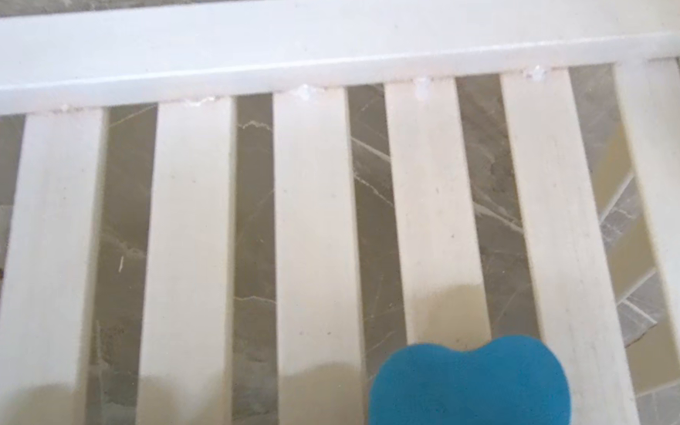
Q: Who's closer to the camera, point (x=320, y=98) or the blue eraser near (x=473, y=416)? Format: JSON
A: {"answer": "blue eraser near (x=473, y=416)"}
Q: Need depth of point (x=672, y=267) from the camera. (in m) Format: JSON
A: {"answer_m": 0.113}
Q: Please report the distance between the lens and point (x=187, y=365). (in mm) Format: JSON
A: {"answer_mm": 127}
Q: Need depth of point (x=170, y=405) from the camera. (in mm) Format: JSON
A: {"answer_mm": 124}
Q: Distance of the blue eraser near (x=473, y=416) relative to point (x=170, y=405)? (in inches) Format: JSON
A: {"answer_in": 2.7}
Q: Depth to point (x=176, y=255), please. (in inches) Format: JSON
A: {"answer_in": 5.5}
